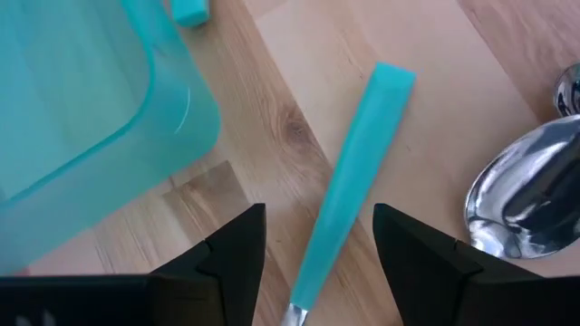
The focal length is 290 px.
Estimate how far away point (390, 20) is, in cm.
14.0
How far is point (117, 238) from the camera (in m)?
0.154
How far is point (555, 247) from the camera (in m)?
0.112
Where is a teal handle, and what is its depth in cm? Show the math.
Pixel: (387, 93)
Endpoints: (303, 308), (397, 67)
Size in pixels = √((397 − 303)² + (308 − 67)²) = 259 px
True size ≈ 11.5 cm
Depth = focal length × true size ÷ size in pixels = 290 × 11.5 ÷ 259 = 12.9 cm
